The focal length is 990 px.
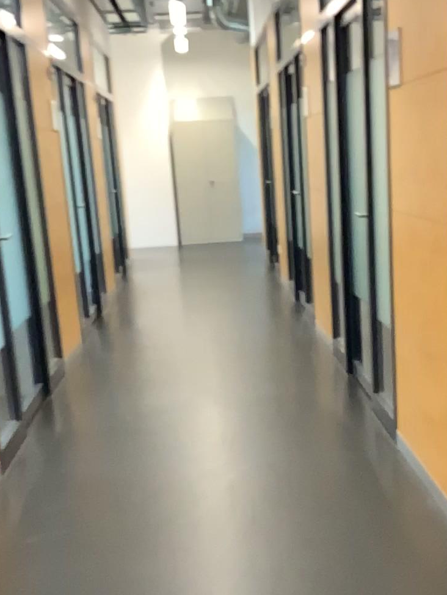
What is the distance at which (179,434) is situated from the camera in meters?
4.85

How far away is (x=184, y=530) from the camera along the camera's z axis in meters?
3.60

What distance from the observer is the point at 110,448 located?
15.5 feet

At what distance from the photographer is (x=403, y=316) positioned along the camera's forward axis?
12.6ft

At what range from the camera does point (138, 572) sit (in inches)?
128

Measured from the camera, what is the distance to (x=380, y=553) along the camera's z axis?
3.26 m

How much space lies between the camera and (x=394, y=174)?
381 centimetres

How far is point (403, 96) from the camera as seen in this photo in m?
3.66

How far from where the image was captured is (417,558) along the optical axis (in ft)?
10.5
